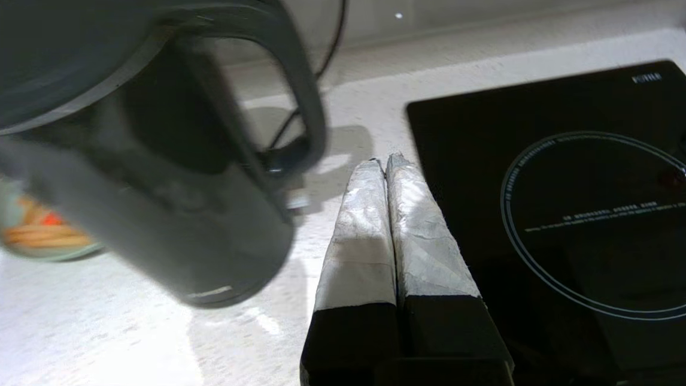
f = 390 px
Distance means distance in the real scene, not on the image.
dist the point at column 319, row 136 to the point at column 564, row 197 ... 10 inches
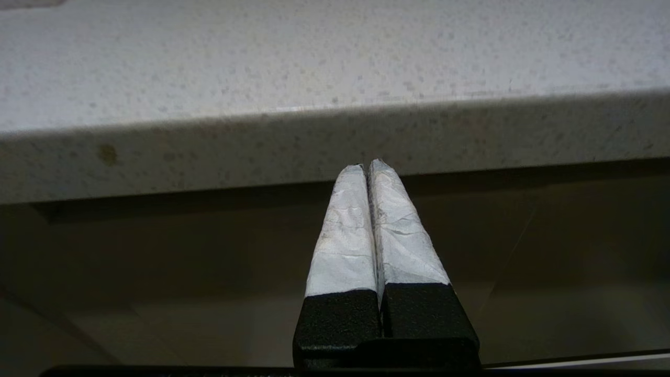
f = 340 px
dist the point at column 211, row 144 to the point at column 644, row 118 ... 7 inches
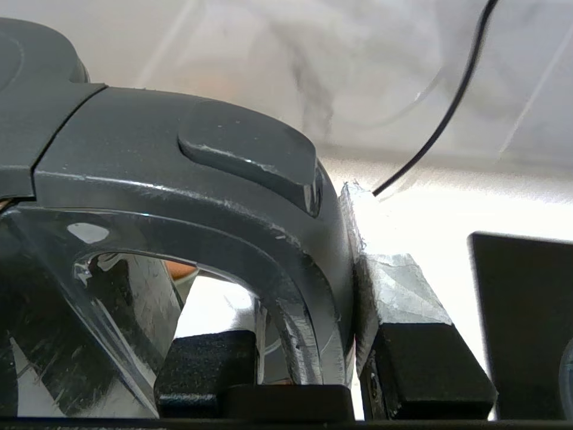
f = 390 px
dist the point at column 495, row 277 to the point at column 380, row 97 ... 9 inches
